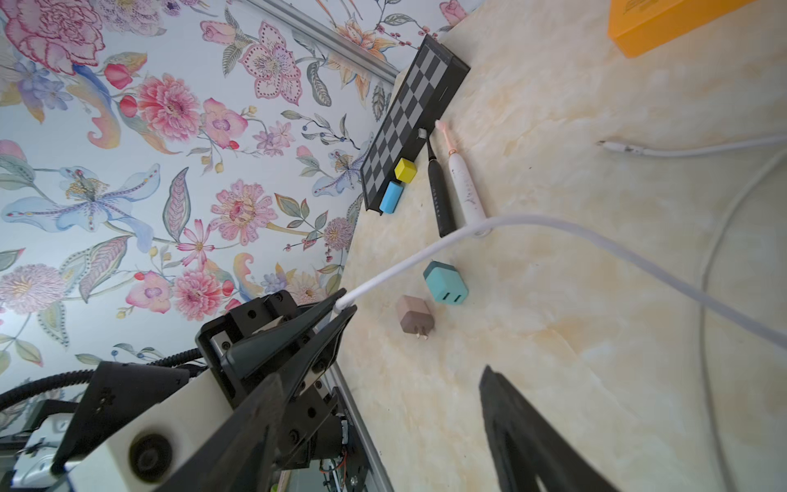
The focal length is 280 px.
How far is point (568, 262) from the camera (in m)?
0.24
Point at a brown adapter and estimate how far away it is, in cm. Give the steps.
Pixel: (415, 319)
Opposite edges: (397, 312), (434, 319)
Span in pixels = √((434 − 397)² + (319 − 312)²) = 38 px
Real span ≈ 5.2 cm
Distance = focal length × real span ÷ span in pixels = 280 × 5.2 ÷ 38 = 38.3 cm
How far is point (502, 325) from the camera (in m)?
0.29
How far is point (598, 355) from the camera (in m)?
0.21
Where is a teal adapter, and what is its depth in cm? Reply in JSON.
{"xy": [445, 283], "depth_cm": 32.5}
